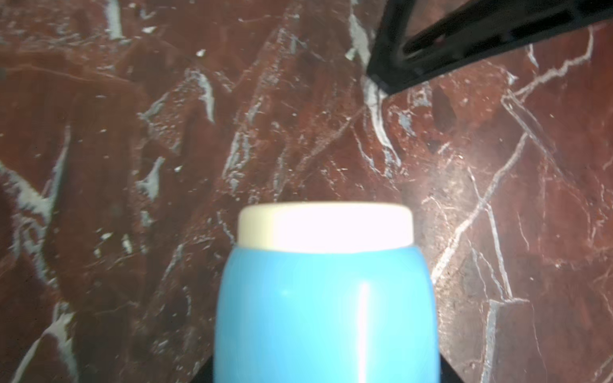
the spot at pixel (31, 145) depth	0.184 meters
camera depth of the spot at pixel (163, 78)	0.185 meters
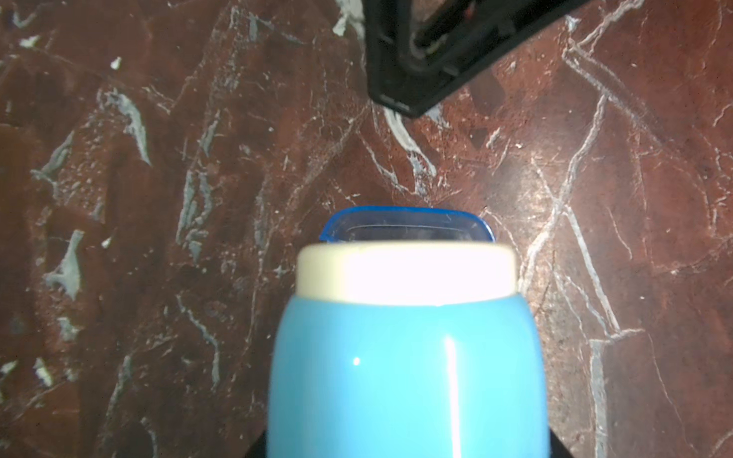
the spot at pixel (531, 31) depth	0.061 meters
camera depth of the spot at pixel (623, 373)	0.125 meters
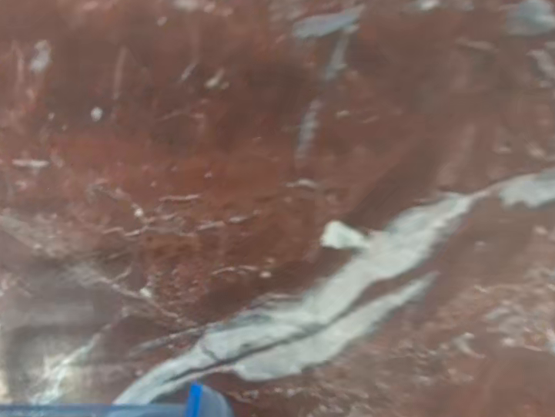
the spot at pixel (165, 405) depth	0.112 meters
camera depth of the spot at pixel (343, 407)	0.119 meters
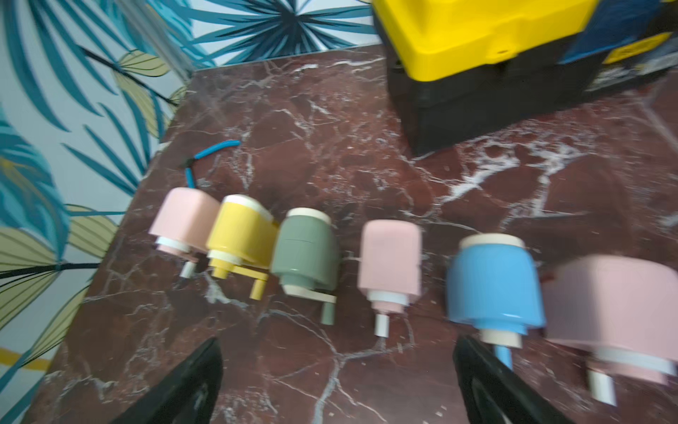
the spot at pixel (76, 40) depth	0.404 meters
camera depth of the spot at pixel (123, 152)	0.475 meters
